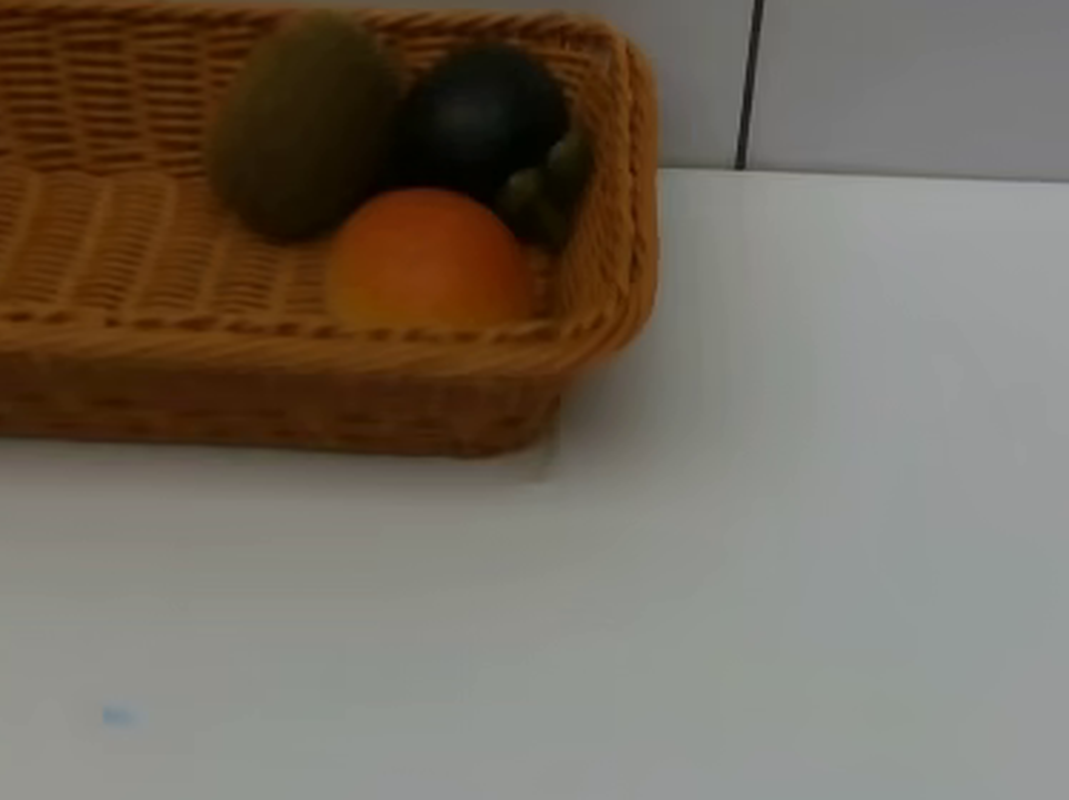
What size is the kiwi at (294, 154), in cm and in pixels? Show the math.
True size ~ 8.8 cm
Edge pixels: (256, 230), (360, 23)
Size in the image = sqrt((360 - 256)**2 + (230 - 23)**2) = 232 px
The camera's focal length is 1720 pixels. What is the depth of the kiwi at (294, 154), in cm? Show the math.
Depth = focal length * true size / size in the image = 1720 * 8.8 / 232 = 65.2 cm
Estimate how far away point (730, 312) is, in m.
0.669
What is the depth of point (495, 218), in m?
0.653
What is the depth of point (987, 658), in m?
0.547
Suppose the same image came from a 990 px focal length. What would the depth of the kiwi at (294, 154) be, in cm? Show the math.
Depth = focal length * true size / size in the image = 990 * 8.8 / 232 = 37.6 cm
